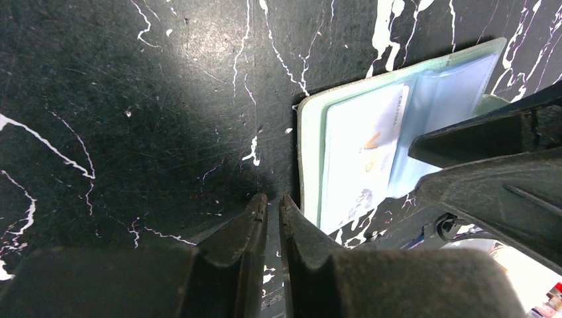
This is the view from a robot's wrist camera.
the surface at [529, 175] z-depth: 117 millimeters
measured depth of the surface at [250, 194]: 144 millimeters
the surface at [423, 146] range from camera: 171 millimeters
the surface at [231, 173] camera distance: 131 millimeters
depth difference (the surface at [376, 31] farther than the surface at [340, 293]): 96 millimeters
